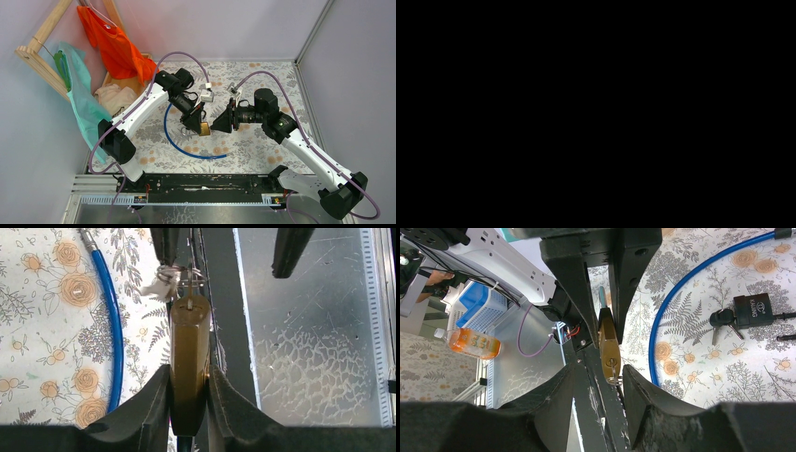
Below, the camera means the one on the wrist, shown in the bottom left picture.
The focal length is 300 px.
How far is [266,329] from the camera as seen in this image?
48.4cm

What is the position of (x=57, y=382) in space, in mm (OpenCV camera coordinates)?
(-156, 47, 328)

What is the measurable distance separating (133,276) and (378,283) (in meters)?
0.56

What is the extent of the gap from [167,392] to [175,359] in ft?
0.06

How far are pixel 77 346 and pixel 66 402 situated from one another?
63 millimetres

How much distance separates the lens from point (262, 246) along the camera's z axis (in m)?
0.48

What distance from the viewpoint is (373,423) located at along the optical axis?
0.64 m

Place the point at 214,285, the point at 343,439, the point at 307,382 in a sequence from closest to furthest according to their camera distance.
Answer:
1. the point at 343,439
2. the point at 214,285
3. the point at 307,382

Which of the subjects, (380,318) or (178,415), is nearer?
(178,415)

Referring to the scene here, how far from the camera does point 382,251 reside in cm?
67.0

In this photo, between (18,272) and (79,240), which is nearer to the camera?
(18,272)

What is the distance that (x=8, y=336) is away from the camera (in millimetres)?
305

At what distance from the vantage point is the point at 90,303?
347 mm

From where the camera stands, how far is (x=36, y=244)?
0.32m

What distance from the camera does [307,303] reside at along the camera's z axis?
53.6 centimetres

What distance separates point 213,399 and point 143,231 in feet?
1.08

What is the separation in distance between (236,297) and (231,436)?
0.40 metres

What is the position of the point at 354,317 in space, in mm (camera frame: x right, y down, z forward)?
(321, -46, 610)

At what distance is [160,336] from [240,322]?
13.3cm

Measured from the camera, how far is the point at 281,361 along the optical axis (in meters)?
0.50

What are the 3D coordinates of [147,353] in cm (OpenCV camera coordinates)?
(-6.5, 1.8, 38.3)

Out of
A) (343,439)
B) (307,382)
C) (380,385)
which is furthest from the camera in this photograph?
(380,385)

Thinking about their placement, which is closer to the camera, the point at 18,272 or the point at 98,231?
the point at 18,272
